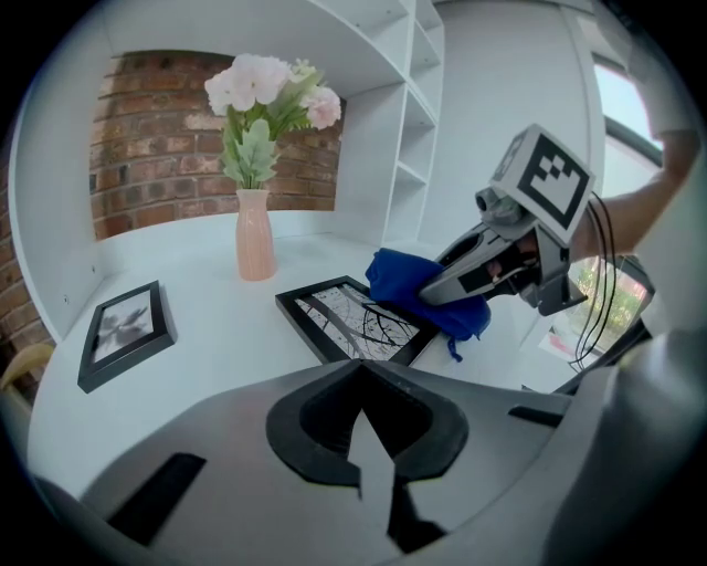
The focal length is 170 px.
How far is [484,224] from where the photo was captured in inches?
5.98

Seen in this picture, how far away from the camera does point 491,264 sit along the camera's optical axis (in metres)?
0.12

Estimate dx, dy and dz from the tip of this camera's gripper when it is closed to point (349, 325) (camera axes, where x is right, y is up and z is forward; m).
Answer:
(-0.015, 0.009, 0.049)

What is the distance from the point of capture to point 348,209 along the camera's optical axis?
535 millimetres

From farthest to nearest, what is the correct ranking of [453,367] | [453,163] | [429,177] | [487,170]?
[453,163], [487,170], [429,177], [453,367]

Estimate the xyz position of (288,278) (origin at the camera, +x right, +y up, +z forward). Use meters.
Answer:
(-0.107, 0.003, 0.251)

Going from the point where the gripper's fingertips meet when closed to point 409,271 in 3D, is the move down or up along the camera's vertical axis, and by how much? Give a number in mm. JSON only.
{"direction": "up", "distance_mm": 62}

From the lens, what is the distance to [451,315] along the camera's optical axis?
0.16 meters

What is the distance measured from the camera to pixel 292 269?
0.923 ft

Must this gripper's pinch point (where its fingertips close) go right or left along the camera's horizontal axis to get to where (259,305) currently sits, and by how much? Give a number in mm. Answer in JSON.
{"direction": "left", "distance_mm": 124}

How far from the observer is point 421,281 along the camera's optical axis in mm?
166

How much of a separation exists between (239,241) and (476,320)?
1.022 ft

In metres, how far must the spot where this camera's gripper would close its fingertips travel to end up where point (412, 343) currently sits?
0.06

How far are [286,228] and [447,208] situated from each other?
86.6 cm

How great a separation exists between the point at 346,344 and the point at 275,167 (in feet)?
1.85

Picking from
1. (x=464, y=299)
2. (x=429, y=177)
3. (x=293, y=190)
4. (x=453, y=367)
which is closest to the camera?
(x=453, y=367)

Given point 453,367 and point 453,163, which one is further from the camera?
point 453,163

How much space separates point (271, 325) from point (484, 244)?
214 millimetres

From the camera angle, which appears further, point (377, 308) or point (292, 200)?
point (292, 200)

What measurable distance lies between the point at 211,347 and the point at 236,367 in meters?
0.04

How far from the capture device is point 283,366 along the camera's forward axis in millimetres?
117

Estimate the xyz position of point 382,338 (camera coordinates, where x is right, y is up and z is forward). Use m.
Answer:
(0.024, -0.054, 0.148)

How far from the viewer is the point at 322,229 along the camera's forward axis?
1.907ft

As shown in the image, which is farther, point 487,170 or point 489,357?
point 487,170

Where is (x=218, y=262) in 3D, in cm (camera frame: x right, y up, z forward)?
(-27.0, 3.4, 26.9)

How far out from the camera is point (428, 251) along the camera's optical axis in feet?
1.83

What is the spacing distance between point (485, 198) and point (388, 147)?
0.39 metres
